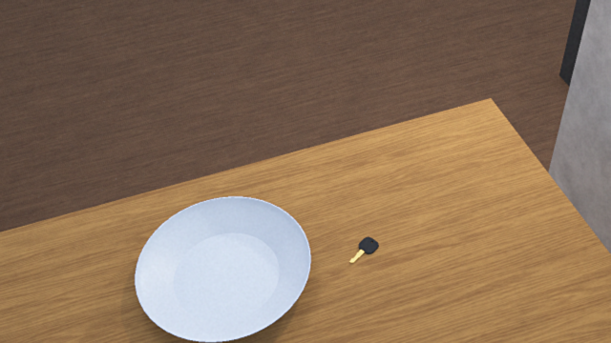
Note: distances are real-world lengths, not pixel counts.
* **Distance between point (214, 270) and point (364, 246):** 23 cm
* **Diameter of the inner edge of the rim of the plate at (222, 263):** 26 cm
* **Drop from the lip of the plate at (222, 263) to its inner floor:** 3 cm
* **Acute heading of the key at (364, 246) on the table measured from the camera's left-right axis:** 46°
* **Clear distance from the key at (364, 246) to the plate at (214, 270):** 6 cm
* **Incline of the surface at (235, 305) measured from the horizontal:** 0°
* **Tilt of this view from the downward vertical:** 43°
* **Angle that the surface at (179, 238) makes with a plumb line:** 62°
